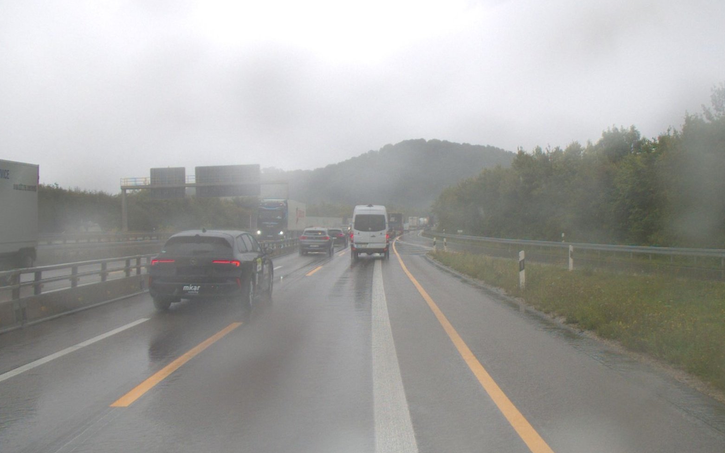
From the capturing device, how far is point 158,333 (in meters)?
12.5

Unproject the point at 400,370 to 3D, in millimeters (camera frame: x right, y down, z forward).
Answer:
(419, 1505, 8196)

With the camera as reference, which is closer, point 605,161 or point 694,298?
point 694,298

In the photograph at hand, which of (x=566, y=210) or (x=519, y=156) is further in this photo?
(x=519, y=156)

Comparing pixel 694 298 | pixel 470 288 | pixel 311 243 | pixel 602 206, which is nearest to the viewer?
pixel 694 298

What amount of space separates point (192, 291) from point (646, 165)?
38619mm

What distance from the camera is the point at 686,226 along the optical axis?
3933cm

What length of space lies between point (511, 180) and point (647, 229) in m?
23.8

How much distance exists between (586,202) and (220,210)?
146 feet

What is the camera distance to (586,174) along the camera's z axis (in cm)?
5303

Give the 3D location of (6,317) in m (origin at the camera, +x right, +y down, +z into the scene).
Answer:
(-5.05, 1.23, 10.78)

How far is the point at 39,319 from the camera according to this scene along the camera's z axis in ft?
39.9

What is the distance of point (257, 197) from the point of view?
12.9 m

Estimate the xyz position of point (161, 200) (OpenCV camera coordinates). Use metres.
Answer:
(-3.36, -0.41, 12.61)

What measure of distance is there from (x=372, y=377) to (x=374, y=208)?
2998 centimetres

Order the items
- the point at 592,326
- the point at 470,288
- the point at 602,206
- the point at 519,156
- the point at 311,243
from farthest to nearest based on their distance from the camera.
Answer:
the point at 519,156 → the point at 602,206 → the point at 311,243 → the point at 470,288 → the point at 592,326

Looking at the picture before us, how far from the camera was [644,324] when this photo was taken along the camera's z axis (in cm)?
1062

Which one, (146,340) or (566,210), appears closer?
(146,340)

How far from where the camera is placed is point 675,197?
40.7 m

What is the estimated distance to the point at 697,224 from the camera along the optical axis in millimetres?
39989

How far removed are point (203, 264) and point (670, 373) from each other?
299 inches

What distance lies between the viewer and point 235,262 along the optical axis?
12745 millimetres

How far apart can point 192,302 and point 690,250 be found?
89.1 feet
